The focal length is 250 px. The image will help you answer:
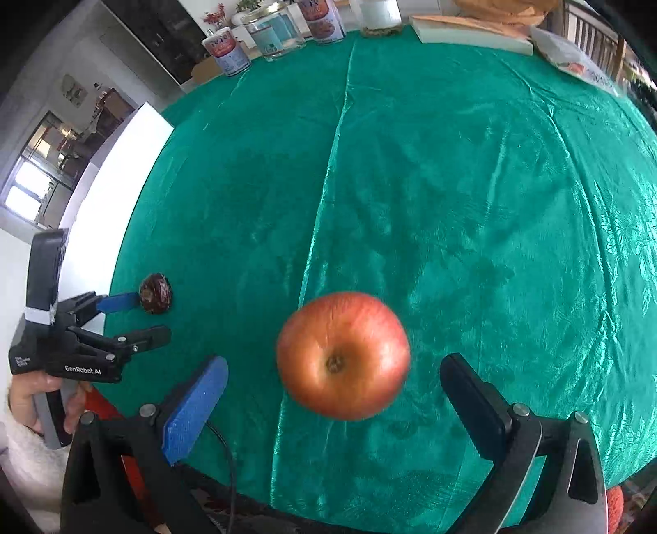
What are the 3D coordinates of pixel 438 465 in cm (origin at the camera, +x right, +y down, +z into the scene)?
(6.4, 11.0, 11.4)

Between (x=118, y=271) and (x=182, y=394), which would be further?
(x=118, y=271)

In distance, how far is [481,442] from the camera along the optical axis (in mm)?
64

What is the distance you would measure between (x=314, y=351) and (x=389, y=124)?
0.689 ft

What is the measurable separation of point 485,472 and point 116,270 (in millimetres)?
489

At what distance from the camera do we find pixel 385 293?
0.157 meters

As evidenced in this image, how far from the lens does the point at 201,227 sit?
23.3 cm

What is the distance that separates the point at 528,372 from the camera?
11.3 centimetres

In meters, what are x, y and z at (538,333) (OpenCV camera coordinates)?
(0.129, 0.032, 0.118)

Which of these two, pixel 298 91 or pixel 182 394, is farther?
pixel 298 91

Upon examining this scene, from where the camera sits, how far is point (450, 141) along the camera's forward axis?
6.91 inches

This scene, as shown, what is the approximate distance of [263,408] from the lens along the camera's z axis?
158mm

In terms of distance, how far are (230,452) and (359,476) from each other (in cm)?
9.9

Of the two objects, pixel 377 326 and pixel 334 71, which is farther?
pixel 334 71

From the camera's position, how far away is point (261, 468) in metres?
0.144

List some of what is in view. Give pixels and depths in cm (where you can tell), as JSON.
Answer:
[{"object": "red apple", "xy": [343, 355], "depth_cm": 10.4}, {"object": "plastic bag", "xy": [575, 57]}, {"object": "glass jar", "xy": [275, 37]}, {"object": "green tablecloth", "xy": [451, 185], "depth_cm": 16.4}, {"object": "white container", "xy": [379, 14]}, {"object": "dark fruit", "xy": [155, 294], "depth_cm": 20.0}]

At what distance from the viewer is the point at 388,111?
0.675ft

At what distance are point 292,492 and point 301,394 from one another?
0.103m
